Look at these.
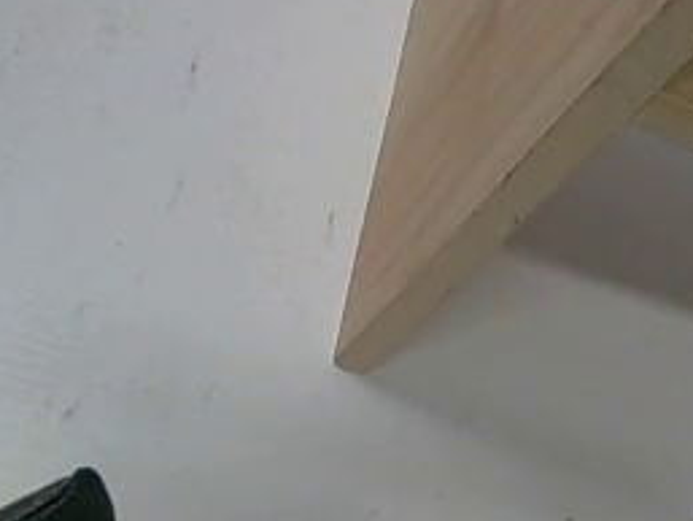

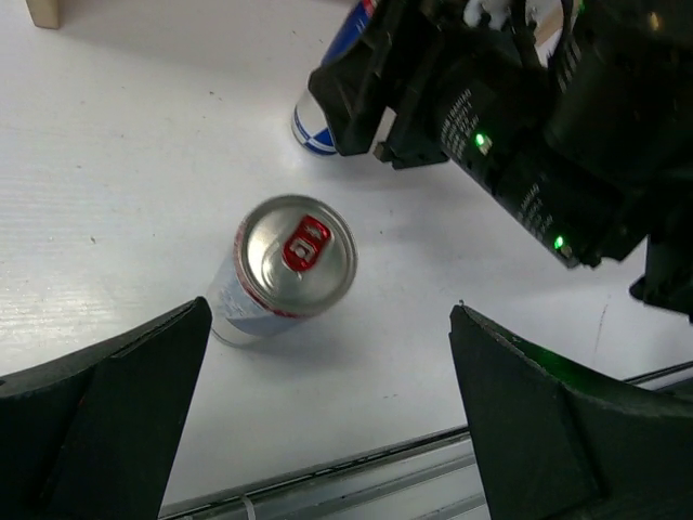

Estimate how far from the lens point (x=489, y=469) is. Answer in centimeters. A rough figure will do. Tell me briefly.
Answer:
Approximately 11 cm.
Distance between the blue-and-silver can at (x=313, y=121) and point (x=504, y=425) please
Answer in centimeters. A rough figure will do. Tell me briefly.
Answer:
27 cm
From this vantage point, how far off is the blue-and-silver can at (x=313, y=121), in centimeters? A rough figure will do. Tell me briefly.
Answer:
It's roughly 32 cm from the lens.
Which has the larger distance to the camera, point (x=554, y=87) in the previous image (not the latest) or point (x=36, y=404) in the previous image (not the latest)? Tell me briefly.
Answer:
Point (x=36, y=404) in the previous image (not the latest), I'd say.
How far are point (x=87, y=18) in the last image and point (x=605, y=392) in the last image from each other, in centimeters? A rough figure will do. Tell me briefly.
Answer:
~38 cm
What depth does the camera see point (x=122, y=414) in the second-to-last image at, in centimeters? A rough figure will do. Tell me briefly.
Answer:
40 cm.
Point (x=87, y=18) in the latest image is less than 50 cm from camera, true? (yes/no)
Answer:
yes
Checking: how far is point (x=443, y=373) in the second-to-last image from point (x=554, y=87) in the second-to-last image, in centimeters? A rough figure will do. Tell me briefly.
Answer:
Somewhere around 19 cm.
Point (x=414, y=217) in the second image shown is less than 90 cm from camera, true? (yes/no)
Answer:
yes
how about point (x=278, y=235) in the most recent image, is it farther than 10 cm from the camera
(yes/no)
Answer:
yes
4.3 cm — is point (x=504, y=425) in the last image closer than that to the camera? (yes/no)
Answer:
no
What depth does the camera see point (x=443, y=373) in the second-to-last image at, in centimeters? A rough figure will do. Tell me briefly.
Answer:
Its depth is about 44 cm.
